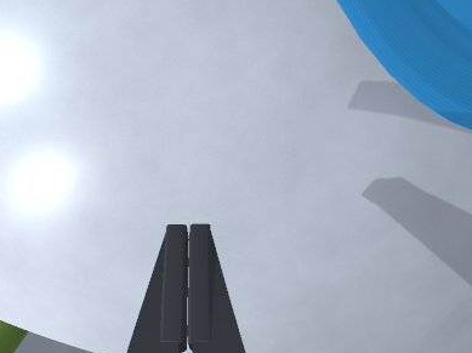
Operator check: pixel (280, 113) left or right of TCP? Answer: right
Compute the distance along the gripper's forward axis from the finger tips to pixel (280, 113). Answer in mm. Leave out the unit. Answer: 76
